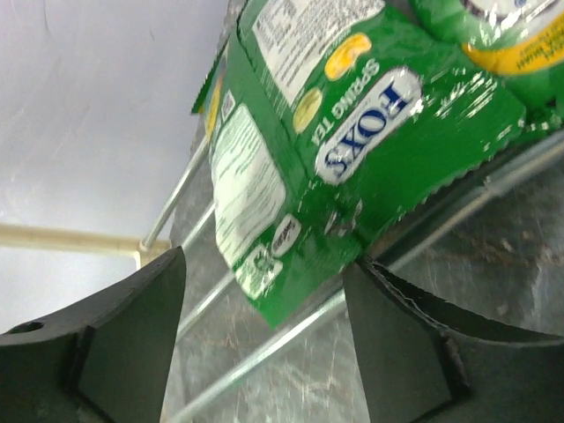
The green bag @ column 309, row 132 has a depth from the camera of 5 inches.
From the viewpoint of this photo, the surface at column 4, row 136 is 14 inches away.
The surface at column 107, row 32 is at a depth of 15 inches.
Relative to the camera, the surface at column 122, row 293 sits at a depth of 4 inches.
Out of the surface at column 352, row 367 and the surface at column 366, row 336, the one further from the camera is the surface at column 352, row 367.
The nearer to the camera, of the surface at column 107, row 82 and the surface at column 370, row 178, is the surface at column 370, row 178.
